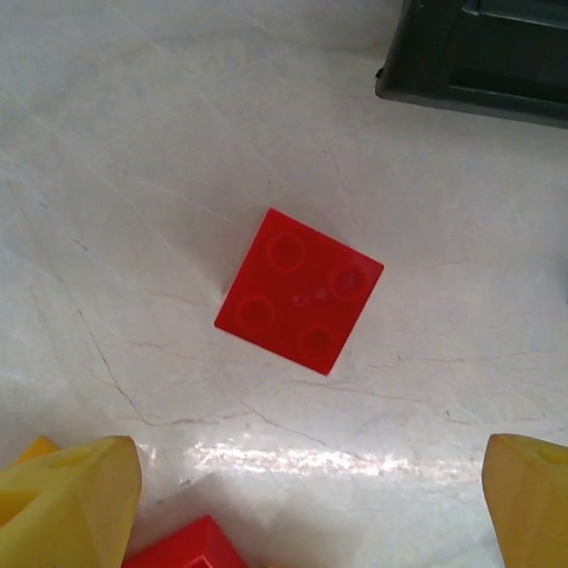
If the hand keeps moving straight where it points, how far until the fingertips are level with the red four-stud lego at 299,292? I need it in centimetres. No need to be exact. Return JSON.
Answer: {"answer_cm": 3}
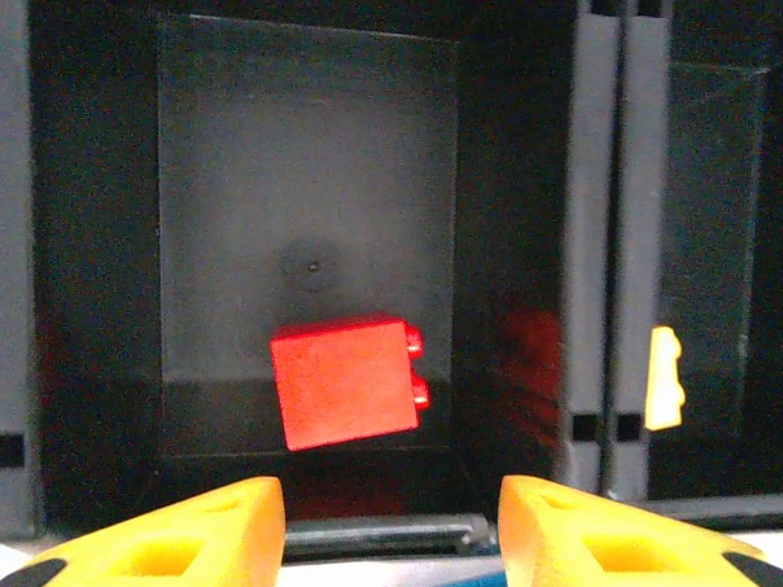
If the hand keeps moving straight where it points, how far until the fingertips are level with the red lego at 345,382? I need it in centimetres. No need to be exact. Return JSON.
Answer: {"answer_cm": 5}
